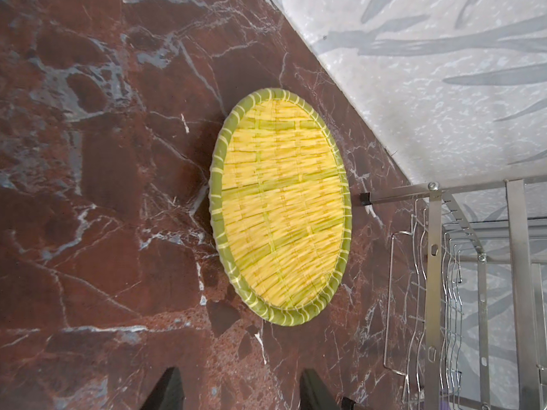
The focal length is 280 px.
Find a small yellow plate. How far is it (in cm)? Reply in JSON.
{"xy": [281, 223], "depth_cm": 24.1}
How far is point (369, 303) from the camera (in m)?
0.363
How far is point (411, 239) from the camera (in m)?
0.490
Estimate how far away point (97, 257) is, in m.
0.149
